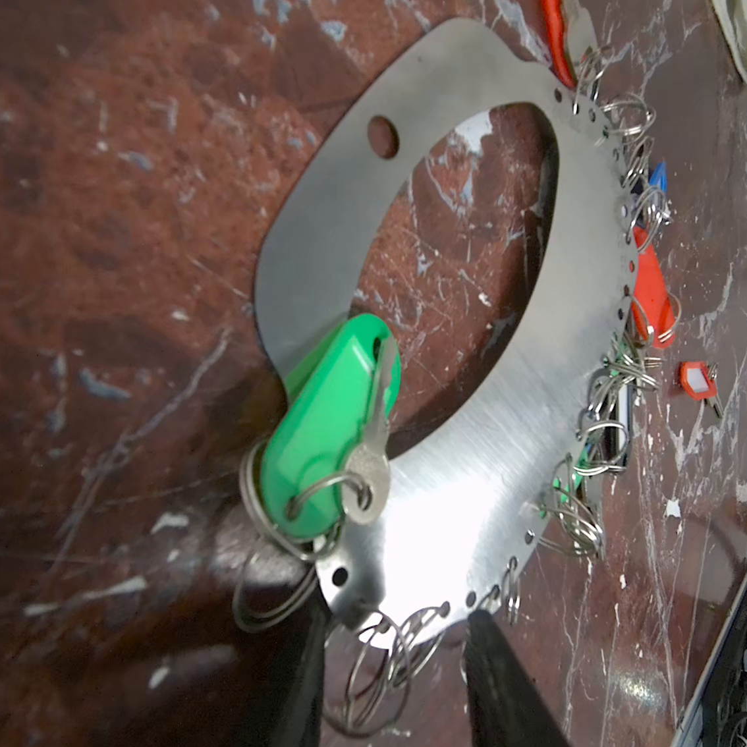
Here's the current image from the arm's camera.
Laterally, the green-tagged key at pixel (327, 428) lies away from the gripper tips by 13 mm to the left.
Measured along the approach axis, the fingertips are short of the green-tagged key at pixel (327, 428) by 13 mm.
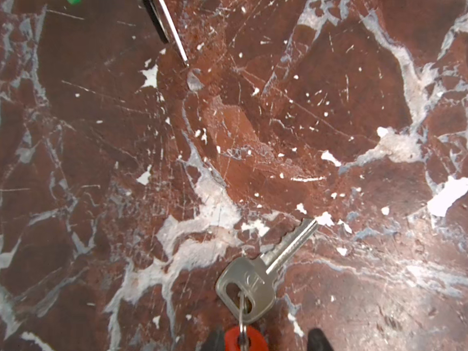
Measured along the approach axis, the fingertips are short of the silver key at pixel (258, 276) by 31 mm.
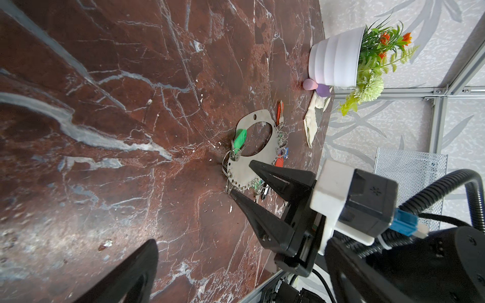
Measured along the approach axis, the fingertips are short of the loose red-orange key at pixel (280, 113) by 295 mm.
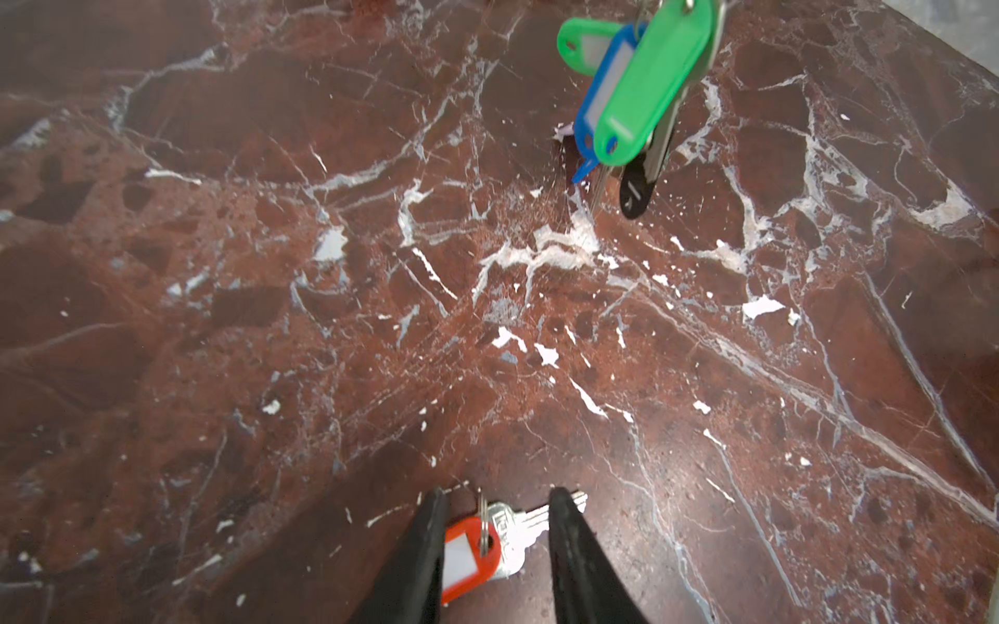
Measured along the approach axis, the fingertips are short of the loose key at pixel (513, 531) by 31 mm.
